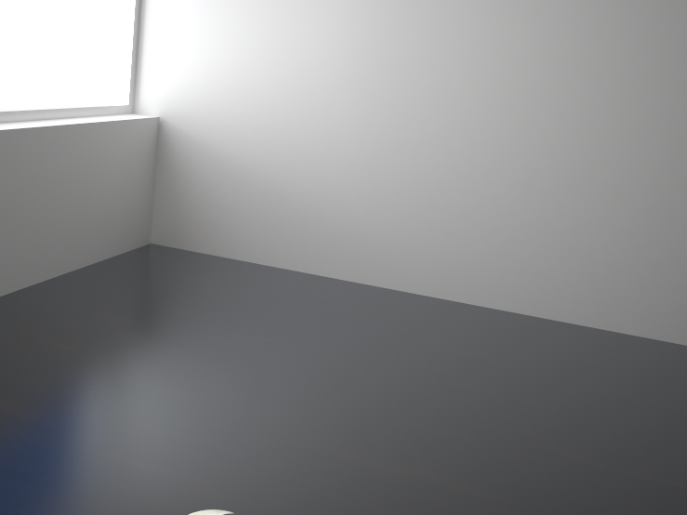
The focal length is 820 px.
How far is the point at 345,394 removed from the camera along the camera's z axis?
3516 mm

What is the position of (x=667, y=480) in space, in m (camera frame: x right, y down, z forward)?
(1.16, 0.79, 3.10)

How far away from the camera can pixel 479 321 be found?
15.3ft

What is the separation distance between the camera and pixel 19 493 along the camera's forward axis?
2.56 metres

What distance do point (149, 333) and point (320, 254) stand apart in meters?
1.53

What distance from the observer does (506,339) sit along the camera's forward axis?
14.5 ft

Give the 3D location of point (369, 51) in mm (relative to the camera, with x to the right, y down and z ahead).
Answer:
(159, -1239, 4837)

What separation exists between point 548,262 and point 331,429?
6.86ft

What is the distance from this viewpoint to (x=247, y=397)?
3.38 m

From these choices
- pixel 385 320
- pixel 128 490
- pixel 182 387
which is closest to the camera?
pixel 128 490

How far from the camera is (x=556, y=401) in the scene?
145 inches

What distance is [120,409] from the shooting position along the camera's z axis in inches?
124

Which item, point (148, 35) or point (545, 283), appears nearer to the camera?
point (545, 283)

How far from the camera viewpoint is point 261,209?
5.27m

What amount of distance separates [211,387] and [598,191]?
2.45 metres

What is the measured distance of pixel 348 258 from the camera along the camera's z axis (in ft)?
16.9

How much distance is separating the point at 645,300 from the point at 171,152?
306 cm

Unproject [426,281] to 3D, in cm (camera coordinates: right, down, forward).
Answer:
(50, 14, 502)

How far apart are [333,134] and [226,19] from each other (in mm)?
1028

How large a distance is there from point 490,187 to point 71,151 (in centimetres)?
241

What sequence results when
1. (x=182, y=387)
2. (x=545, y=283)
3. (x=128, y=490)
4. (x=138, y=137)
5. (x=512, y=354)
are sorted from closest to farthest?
1. (x=128, y=490)
2. (x=182, y=387)
3. (x=512, y=354)
4. (x=545, y=283)
5. (x=138, y=137)

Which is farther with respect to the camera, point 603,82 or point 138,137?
point 138,137
